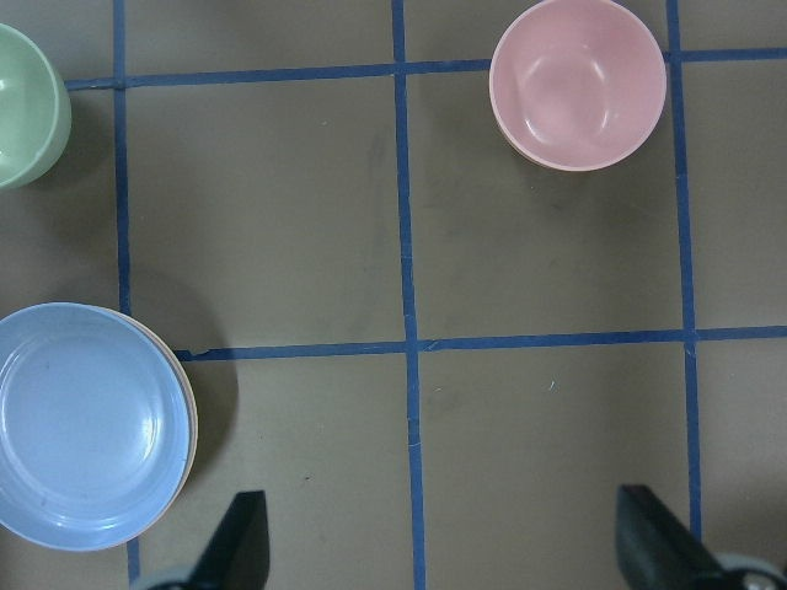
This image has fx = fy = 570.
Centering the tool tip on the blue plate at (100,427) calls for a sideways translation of 26.7 centimetres to the left.
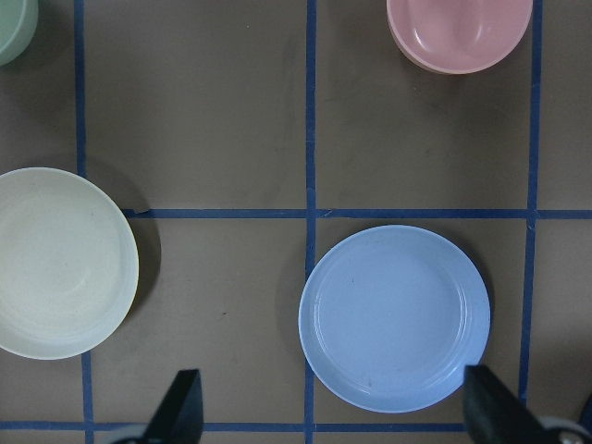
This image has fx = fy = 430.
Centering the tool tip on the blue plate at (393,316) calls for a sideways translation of 9.2 centimetres to the right.
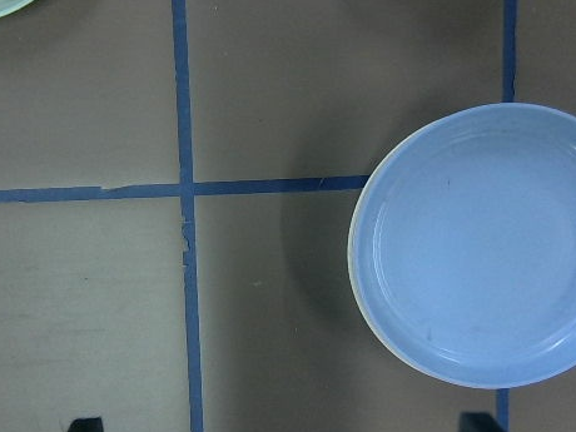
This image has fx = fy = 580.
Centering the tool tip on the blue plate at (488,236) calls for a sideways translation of 18.1 centimetres to the right.
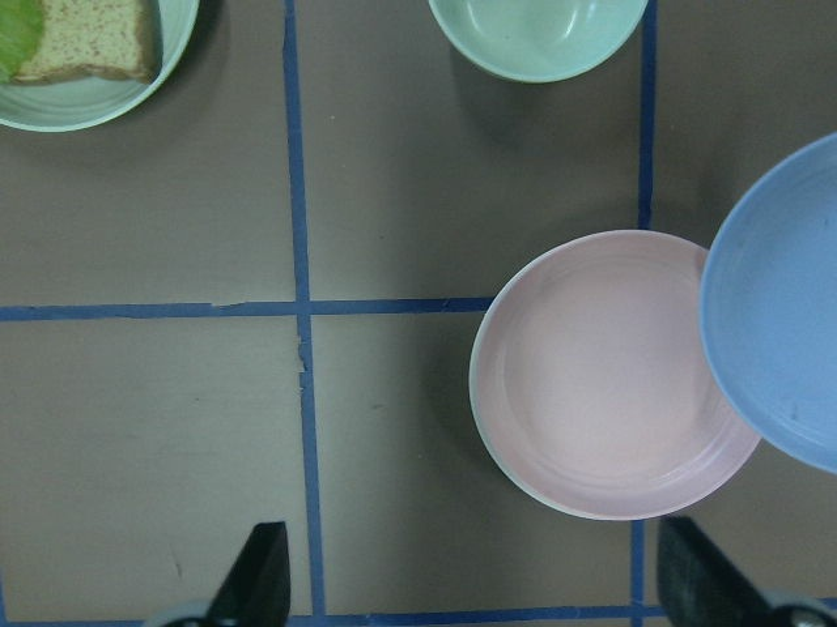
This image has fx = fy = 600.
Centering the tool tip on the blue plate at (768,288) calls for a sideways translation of 20.6 centimetres to the right.
